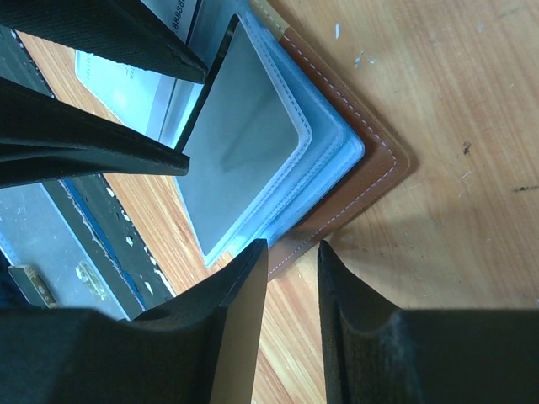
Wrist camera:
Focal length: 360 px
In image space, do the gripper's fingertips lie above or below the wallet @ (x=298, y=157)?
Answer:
Below
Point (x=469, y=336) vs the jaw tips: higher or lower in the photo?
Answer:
Lower
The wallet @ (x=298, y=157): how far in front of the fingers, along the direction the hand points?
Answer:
0.8 cm
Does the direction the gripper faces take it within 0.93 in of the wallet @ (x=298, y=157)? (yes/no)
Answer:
No
